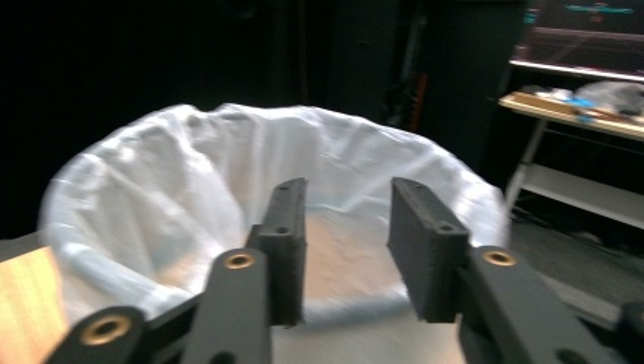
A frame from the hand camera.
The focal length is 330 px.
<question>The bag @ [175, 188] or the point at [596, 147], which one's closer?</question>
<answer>bag @ [175, 188]</answer>
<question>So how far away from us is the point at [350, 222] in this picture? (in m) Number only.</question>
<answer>0.309</answer>
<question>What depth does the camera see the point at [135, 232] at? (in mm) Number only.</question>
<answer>223</answer>
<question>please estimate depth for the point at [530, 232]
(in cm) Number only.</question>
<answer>173.5</answer>
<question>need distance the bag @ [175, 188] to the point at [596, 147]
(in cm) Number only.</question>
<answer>180.7</answer>
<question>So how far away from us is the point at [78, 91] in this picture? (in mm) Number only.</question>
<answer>1072</answer>
